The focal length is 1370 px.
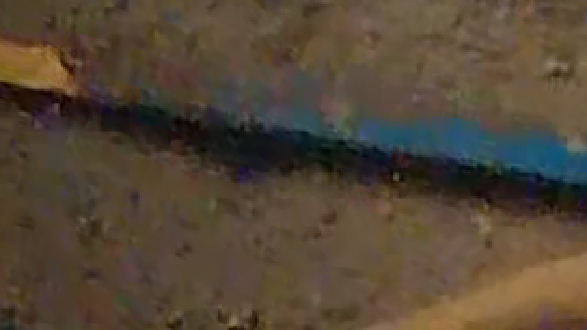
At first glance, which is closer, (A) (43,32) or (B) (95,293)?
(B) (95,293)

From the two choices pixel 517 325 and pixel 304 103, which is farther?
pixel 304 103

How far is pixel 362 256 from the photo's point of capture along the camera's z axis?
1.423ft

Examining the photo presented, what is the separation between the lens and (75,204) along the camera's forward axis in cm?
43.7

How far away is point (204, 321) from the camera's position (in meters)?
0.420

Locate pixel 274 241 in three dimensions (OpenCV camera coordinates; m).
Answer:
(-0.006, 0.024, 0.435)

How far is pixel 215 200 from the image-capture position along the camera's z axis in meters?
0.440

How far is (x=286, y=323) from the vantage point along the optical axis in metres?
0.424

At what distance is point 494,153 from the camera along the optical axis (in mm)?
438

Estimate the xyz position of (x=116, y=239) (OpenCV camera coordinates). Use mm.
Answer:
(-56, 23, 433)

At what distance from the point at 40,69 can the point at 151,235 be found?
69 mm

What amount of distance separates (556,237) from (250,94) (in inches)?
4.30

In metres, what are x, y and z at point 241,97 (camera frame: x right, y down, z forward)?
(-0.017, -0.022, 0.450)

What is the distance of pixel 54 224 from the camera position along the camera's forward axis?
0.433 metres

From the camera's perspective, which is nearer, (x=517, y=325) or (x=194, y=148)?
(x=517, y=325)

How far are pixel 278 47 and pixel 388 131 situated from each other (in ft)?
0.158

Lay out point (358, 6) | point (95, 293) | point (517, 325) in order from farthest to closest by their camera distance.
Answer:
point (358, 6)
point (95, 293)
point (517, 325)

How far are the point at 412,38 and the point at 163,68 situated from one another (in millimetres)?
85

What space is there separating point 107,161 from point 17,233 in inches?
1.47

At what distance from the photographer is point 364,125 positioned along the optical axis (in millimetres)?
442

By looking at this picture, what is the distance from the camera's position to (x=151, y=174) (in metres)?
0.443

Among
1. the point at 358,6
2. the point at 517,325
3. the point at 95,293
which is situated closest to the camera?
the point at 517,325

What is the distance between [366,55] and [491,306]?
4.24 inches
